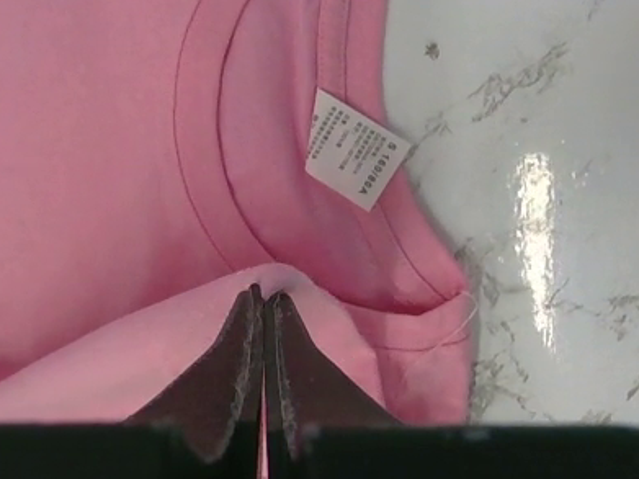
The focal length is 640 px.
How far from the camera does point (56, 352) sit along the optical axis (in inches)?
11.73

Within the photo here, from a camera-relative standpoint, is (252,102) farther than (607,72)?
Yes

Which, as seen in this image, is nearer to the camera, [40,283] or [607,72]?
[607,72]

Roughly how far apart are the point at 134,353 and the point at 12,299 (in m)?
0.075

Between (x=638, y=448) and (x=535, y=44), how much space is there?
0.221 m

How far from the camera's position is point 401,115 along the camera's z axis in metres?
0.247

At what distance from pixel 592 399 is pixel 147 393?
0.186 meters

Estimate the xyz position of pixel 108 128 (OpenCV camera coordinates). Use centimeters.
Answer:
(-9.2, -4.9, 27.2)

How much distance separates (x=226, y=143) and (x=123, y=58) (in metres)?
0.058

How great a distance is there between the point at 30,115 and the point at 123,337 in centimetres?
10.9

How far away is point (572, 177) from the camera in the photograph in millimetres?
240

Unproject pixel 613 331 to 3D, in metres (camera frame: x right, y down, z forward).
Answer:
(0.111, 0.035, 0.250)

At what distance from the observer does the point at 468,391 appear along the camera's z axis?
0.873 ft

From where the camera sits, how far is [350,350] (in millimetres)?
257

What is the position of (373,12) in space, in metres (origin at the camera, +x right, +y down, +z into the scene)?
(0.020, -0.086, 0.240)

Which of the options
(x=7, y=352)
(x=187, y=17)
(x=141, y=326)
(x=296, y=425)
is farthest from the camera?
(x=7, y=352)

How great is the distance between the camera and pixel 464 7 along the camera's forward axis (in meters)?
0.233

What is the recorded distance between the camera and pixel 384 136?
0.819 feet

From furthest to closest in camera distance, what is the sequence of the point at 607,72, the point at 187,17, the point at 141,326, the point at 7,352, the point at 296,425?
1. the point at 7,352
2. the point at 141,326
3. the point at 187,17
4. the point at 607,72
5. the point at 296,425

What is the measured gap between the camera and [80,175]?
28.0cm

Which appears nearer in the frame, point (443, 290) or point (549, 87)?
point (549, 87)

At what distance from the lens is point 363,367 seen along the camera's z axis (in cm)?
26.0

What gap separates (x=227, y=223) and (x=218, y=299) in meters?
0.033
